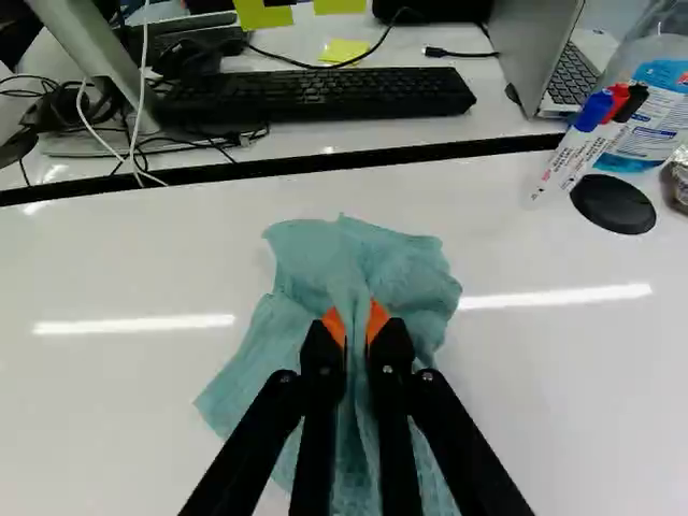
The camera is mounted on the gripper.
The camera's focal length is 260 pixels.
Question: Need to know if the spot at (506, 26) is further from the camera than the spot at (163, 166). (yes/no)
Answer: Yes

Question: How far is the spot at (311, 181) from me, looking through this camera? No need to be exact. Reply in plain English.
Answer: It's roughly 32 cm from the lens.

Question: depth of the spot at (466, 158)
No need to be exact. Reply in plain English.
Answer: I'd say 33 cm.

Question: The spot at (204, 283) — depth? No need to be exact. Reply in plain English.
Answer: The camera is 25 cm from the spot at (204, 283).

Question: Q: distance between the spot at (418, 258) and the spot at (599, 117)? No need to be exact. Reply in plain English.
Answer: 18 cm

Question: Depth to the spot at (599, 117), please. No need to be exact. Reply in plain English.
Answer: It's roughly 19 cm from the lens.

